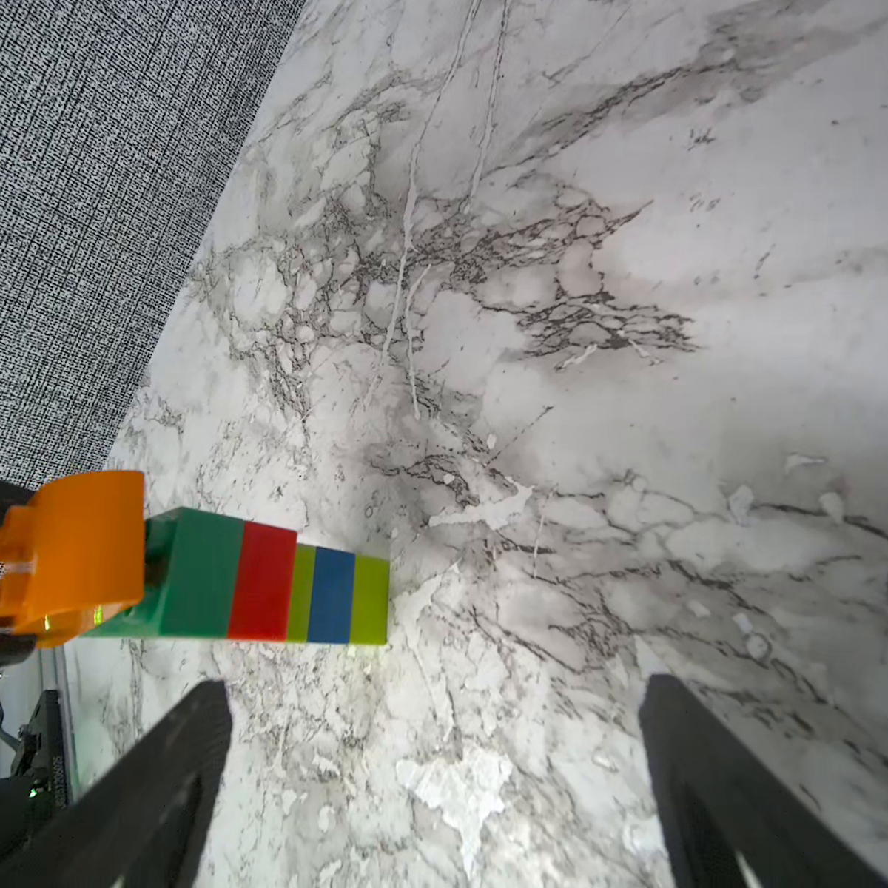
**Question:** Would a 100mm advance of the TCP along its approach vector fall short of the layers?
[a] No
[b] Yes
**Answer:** [a]

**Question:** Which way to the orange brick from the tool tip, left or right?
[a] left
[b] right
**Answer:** [a]

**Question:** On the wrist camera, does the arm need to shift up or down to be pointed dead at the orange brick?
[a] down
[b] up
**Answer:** [b]

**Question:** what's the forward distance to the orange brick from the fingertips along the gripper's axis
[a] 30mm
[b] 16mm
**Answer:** [a]

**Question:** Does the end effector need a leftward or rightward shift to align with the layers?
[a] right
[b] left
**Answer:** [b]

